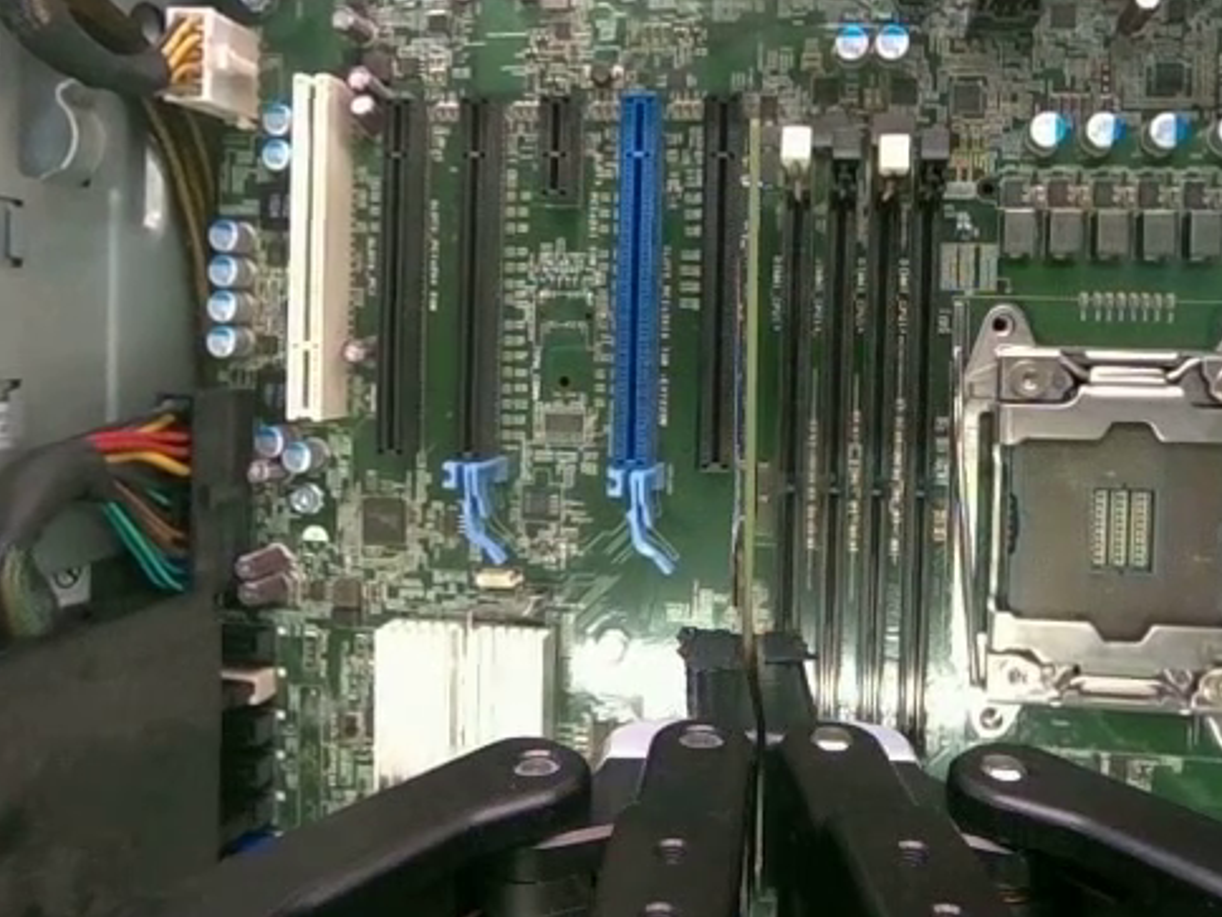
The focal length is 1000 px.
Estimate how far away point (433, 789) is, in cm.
9.4
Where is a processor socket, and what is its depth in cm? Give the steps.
Position in the image: (1124, 473)
Edge pixels: (1134, 352), (1134, 708)
Size in the image = 708 - 352 = 356 px
True size ≈ 8.3 cm
Depth = focal length × true size / size in the image = 1000 × 8.3 / 356 = 23.3 cm
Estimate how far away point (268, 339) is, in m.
0.262
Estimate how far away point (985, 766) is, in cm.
10.1
